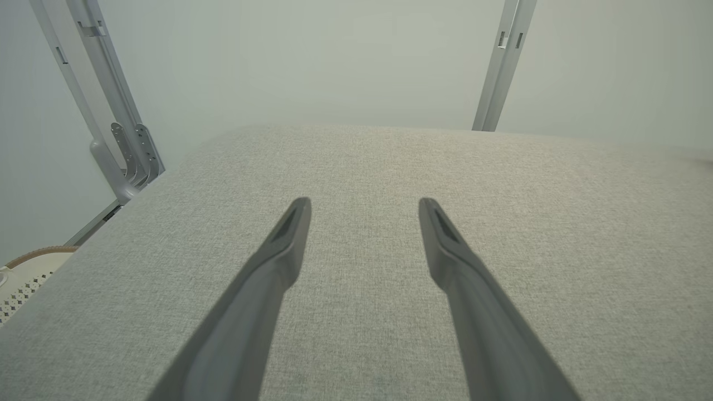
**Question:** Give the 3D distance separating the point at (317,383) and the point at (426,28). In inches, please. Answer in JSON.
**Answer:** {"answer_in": 28.4}

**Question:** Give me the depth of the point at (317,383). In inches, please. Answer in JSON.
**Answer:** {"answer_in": 6.2}

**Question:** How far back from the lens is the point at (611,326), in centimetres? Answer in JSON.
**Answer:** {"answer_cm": 18.2}

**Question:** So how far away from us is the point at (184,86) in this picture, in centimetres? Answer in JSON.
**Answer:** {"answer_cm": 73.1}

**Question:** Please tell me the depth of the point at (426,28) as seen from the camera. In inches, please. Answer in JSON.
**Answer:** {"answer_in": 25.2}

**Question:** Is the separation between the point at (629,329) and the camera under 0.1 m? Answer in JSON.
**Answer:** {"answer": false}

